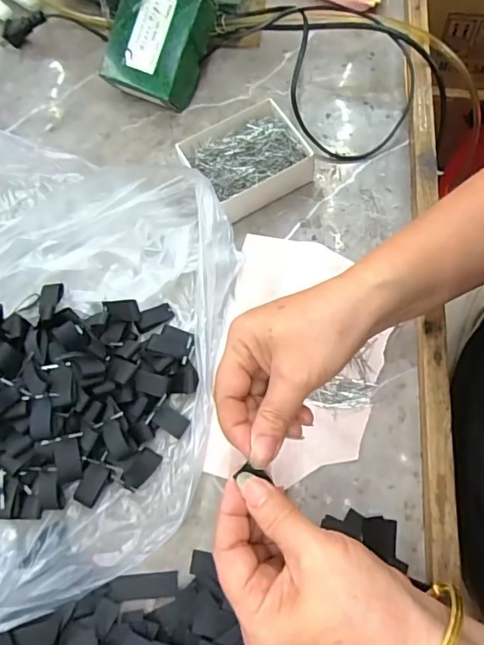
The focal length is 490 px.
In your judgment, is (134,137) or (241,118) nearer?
(241,118)

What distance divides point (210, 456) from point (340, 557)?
0.161 metres

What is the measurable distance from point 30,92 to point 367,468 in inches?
19.69

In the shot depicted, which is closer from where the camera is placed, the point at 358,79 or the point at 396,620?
the point at 396,620

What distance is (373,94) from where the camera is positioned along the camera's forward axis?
0.476 metres

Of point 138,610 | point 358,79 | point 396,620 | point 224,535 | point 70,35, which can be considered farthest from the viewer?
point 70,35

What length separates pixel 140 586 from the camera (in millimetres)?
360

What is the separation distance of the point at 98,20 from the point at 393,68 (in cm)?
32.2

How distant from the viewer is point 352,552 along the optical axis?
0.238m

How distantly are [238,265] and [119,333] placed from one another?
0.361ft

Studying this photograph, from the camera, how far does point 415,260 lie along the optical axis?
0.925 feet

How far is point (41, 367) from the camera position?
0.373 m

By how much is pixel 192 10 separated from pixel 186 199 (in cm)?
17.6

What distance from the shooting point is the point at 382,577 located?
0.231m

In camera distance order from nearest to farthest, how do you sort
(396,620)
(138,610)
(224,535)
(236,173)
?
(396,620)
(224,535)
(138,610)
(236,173)

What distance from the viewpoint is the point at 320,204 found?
443 millimetres

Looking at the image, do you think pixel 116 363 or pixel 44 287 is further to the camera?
pixel 44 287

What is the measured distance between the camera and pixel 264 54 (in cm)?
50.3

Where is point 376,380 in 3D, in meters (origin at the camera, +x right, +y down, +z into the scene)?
(0.110, 0.045, 0.384)

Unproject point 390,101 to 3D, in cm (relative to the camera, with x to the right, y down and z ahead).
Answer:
(15.4, -22.7, 47.3)

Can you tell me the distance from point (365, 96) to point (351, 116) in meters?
0.031

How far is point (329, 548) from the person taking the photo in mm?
236

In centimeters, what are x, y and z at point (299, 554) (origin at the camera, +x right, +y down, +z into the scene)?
(2.9, 11.0, 23.8)
